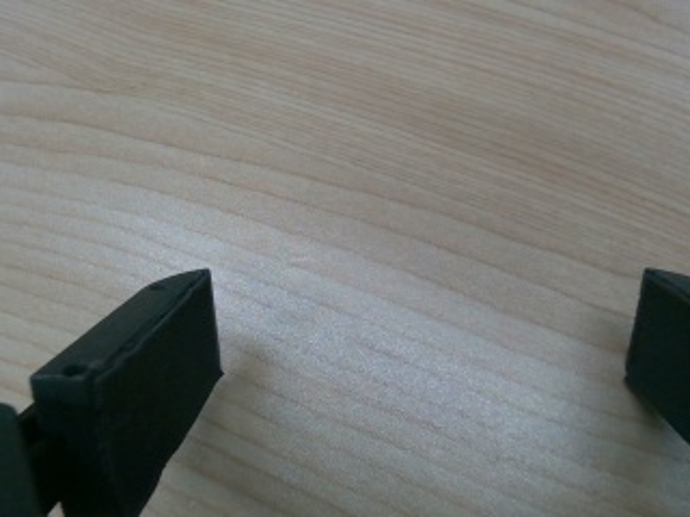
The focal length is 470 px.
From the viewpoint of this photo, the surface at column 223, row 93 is 144 mm away.
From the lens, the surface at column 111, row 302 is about 117 mm away.
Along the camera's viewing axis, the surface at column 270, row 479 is 95 mm out.
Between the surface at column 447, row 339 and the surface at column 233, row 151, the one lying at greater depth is the surface at column 233, row 151.
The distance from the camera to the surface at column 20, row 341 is 115 mm.
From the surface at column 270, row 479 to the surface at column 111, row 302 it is 58 mm.
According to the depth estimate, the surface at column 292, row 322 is 109 mm from the camera.
